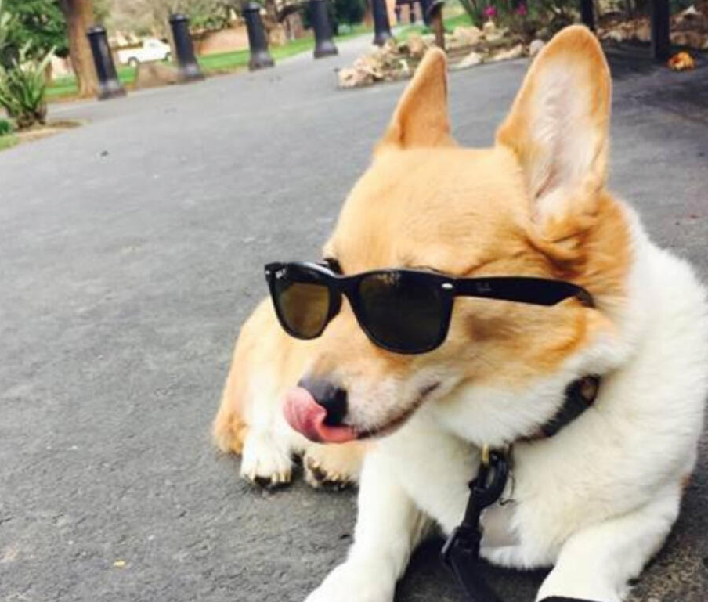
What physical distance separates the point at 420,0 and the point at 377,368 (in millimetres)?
23457

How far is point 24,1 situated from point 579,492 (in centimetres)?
3484

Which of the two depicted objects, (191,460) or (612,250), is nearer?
(612,250)

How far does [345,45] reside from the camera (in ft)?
92.6

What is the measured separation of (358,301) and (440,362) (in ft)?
0.63

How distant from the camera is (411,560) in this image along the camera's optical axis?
191 centimetres

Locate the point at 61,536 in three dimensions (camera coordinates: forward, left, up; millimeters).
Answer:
(2316, 764, -616)

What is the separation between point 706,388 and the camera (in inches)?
69.4

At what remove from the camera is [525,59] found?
1217 centimetres

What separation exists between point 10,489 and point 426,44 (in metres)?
13.1

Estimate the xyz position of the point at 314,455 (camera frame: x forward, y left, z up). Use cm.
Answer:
(232, 10, -41)

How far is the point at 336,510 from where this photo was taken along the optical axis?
7.26 feet

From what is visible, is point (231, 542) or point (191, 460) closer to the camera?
point (231, 542)

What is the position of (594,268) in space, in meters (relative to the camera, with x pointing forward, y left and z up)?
(1.64, -0.45, 0.06)

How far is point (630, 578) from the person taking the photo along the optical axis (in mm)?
1673

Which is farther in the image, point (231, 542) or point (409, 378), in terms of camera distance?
point (231, 542)

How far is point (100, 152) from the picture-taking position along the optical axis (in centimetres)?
1054

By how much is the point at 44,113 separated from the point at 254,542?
13.8m

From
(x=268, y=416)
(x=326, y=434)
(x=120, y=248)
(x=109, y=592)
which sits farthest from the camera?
(x=120, y=248)

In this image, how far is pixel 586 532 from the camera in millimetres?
1648

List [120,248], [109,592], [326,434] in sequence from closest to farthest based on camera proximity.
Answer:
[326,434] → [109,592] → [120,248]

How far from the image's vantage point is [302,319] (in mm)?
1840

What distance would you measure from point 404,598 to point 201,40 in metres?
49.6
